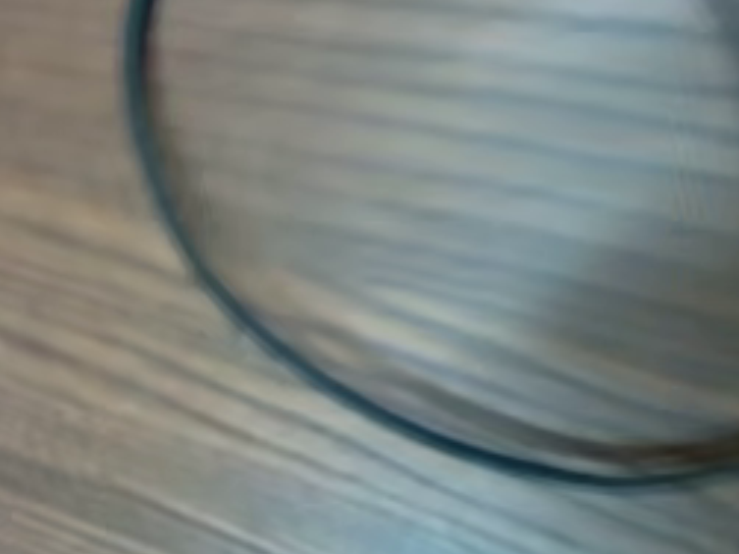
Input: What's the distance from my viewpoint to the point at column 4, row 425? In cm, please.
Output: 26.0 centimeters
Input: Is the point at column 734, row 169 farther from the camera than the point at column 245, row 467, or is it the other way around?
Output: the point at column 245, row 467
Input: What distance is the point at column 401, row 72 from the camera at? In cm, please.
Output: 20.2 centimeters
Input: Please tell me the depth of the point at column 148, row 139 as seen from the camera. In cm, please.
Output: 22.7 centimeters
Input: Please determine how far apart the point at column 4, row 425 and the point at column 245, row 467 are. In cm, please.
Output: 7.0 centimeters
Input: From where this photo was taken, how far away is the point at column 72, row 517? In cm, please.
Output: 25.8 centimeters
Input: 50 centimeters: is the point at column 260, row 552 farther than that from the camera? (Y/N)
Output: N
